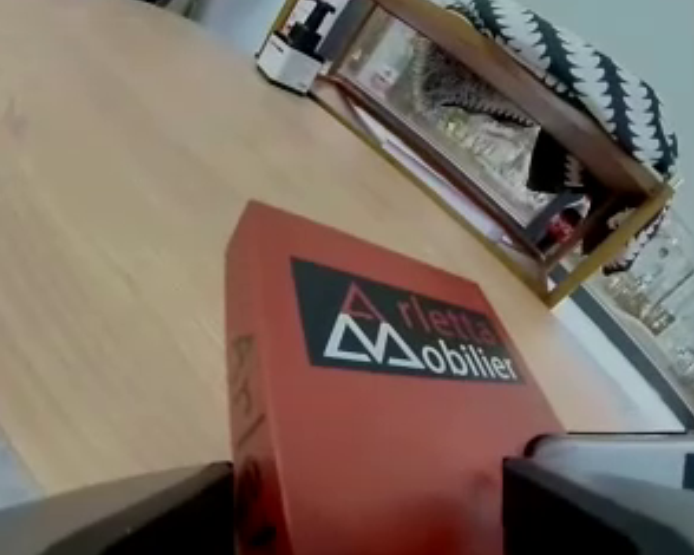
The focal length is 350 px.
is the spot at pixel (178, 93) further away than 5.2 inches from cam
yes
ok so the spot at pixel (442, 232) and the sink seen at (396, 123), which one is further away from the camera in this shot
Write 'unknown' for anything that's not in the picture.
unknown
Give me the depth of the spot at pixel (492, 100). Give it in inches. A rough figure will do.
approx. 26 inches
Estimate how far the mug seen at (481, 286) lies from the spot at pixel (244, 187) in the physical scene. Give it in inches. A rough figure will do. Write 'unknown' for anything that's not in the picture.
unknown
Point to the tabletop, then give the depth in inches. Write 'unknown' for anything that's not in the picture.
(83, 166), 6 inches
